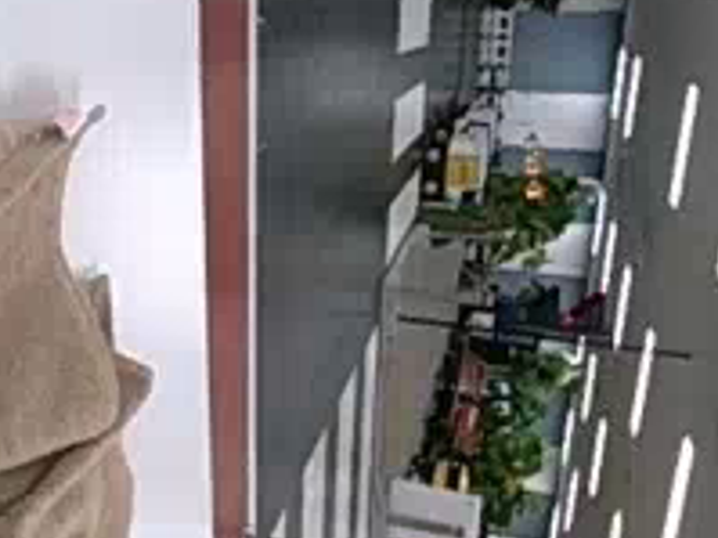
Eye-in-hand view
How far apart, point to point, are the surface at (478, 417) and the surface at (254, 525), in centimeters?
=> 850 cm
How far apart, point to point, are the surface at (207, 269) and the surface at (524, 19), in centimeters?
=> 1255 cm
How far apart, point to point, are the surface at (445, 142) and the surface at (521, 196), in centimeters?
=> 116 cm
